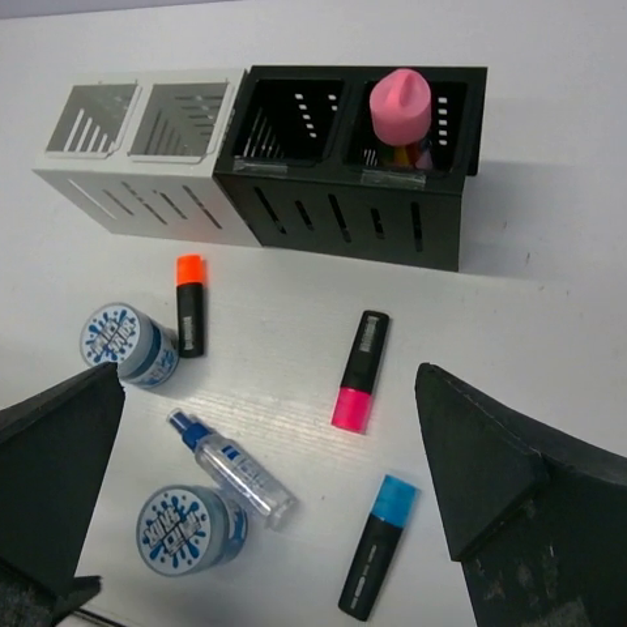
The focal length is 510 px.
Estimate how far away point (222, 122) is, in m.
0.414
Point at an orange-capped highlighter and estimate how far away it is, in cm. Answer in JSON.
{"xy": [190, 264], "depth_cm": 51.5}
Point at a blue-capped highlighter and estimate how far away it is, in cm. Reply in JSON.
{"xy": [396, 497], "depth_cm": 39.0}
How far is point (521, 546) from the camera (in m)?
0.081
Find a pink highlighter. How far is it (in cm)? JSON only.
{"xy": [352, 408], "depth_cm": 42.0}
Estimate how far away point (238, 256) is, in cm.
52.0
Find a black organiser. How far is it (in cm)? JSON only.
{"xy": [299, 173], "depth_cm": 37.5}
